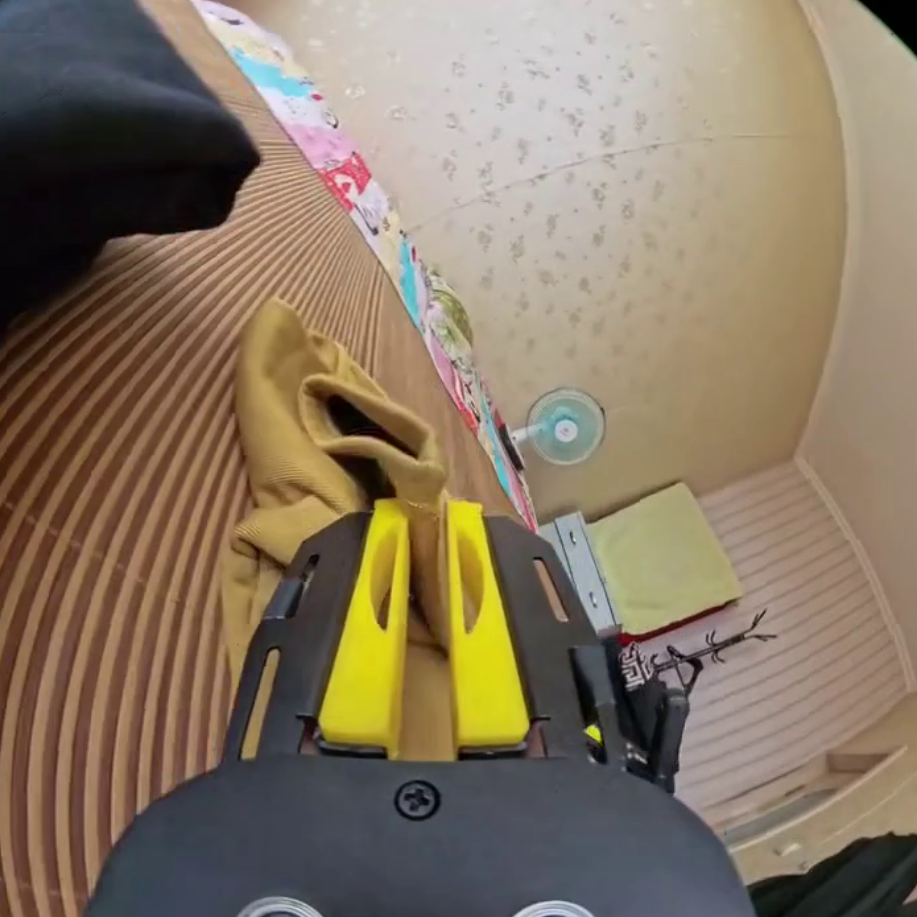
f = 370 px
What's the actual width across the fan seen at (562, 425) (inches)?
About 20.1 inches
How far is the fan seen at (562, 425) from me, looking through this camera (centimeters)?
About 237.0 centimeters
